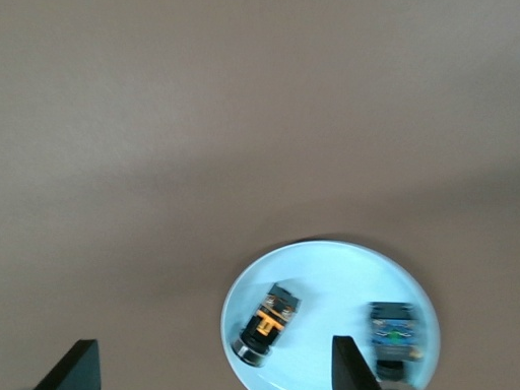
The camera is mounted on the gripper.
Approach-axis distance from fingertips to the orange switch seen at x=265, y=325, please. Use cm.
15.8
Tell me the along-axis distance from the gripper's tips to the blue plate seen at x=331, y=283. Use cm.
18.0
Say whether the blue-and-green switch seen at x=394, y=332 is less than 30 cm from the pincer tips. Write 1 for yes and 0 for no.
1
How should I move, left or right, to get my gripper in line with the blue plate seen at x=331, y=283?
right
What's the lateral misalignment of the orange switch seen at x=265, y=325 relative to the jaws, in cm?
2.9 to the right
